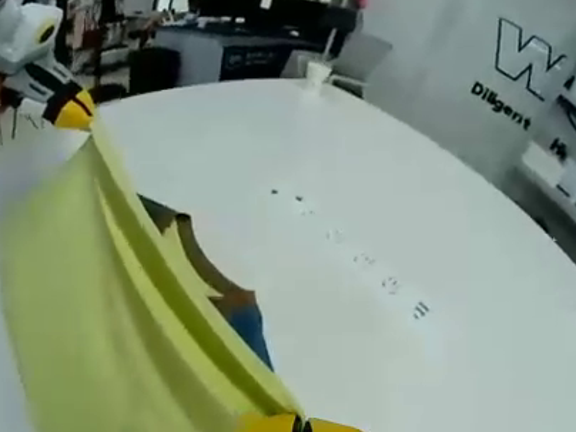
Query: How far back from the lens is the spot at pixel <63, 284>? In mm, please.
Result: Around 204 mm.
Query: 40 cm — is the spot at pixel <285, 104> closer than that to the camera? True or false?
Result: false
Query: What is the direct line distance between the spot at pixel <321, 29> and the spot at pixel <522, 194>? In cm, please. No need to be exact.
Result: Close to 206 cm.
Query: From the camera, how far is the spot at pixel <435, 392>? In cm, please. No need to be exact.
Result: It's 22 cm away.
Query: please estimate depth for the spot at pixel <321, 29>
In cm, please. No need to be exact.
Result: 224 cm or so.
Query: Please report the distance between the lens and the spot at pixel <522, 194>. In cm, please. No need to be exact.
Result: The spot at pixel <522, 194> sits about 174 cm away.
